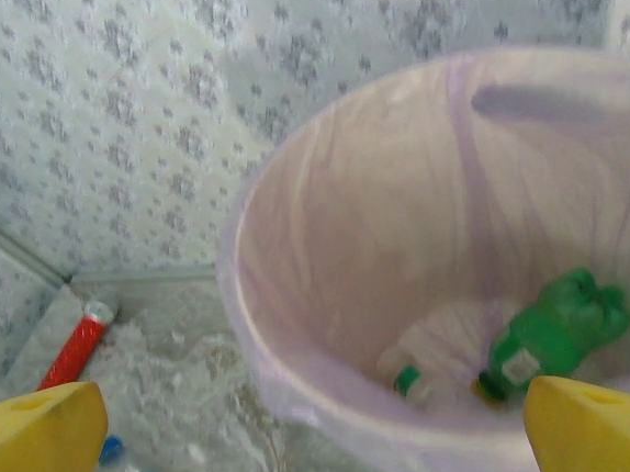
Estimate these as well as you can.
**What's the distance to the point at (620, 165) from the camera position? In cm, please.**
around 27.4 centimeters

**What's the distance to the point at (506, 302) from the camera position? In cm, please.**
around 47.0 centimeters

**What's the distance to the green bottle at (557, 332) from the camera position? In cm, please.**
around 33.7 centimeters

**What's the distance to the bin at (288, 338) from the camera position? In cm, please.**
around 22.2 centimeters

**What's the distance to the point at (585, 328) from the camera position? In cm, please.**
around 32.8 centimeters

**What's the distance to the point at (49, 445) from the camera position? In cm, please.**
around 7.5 centimeters

